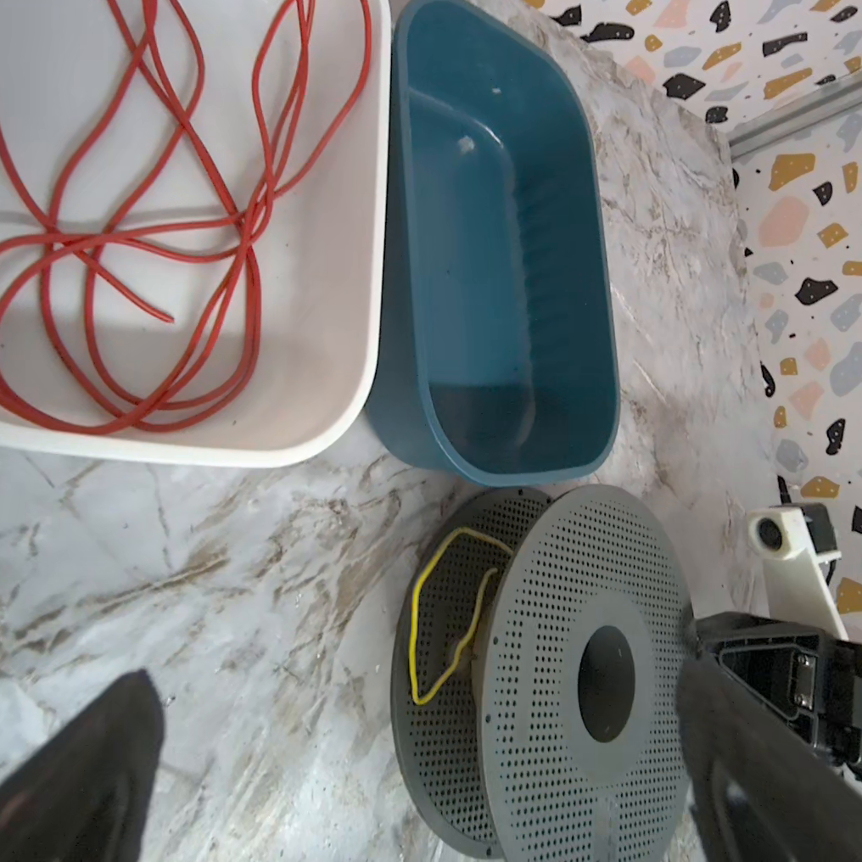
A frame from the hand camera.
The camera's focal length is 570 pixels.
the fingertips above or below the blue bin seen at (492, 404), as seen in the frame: Below.
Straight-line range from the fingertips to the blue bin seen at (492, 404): 0.28 meters.
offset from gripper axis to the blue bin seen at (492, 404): Right by 0.05 meters, down by 0.09 meters.
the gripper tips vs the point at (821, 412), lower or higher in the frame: Lower.
